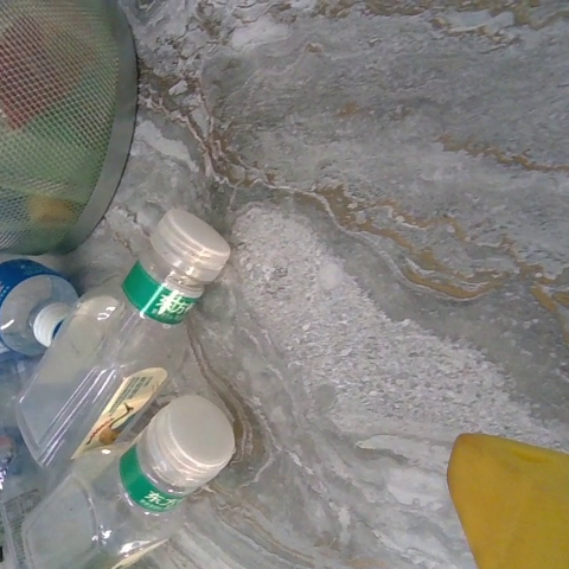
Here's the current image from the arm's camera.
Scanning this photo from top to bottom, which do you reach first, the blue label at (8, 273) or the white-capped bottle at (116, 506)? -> the blue label
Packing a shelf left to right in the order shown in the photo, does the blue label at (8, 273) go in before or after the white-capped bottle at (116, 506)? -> before
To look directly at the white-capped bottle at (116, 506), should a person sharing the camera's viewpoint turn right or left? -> left
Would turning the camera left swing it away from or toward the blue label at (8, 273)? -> toward
